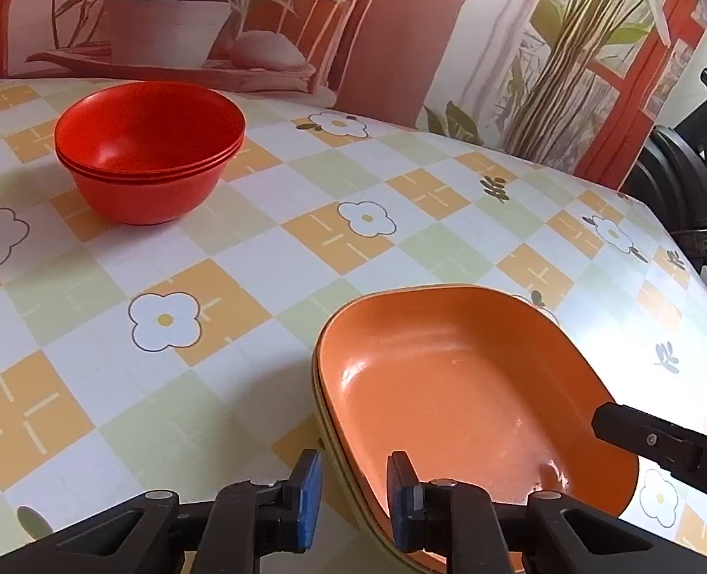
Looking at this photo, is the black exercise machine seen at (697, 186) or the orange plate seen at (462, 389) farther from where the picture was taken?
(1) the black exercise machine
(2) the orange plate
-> 1
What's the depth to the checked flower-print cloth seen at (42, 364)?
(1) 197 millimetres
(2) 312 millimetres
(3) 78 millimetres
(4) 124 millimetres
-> 1
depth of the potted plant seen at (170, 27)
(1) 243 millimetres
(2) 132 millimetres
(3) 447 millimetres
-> 3
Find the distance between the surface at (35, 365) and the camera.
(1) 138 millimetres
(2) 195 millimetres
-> 2
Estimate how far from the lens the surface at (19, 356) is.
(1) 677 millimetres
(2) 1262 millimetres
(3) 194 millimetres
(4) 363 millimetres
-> 3
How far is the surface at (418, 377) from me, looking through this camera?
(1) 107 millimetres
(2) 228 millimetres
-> 2
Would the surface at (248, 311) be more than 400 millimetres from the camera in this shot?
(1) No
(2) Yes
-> 1
